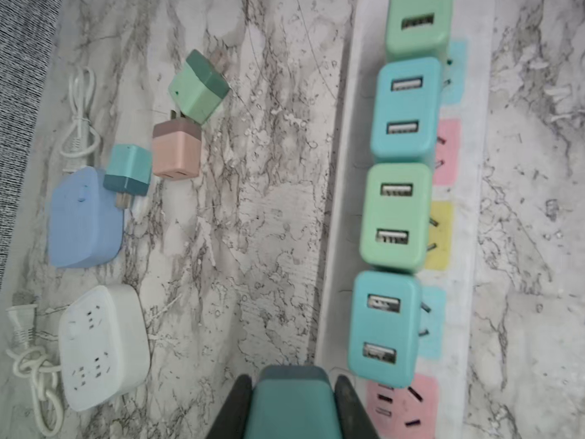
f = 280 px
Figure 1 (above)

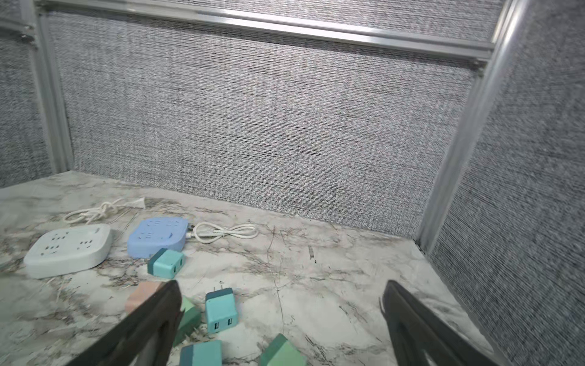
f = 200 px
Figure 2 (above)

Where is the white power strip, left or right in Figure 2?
left
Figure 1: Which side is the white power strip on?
left
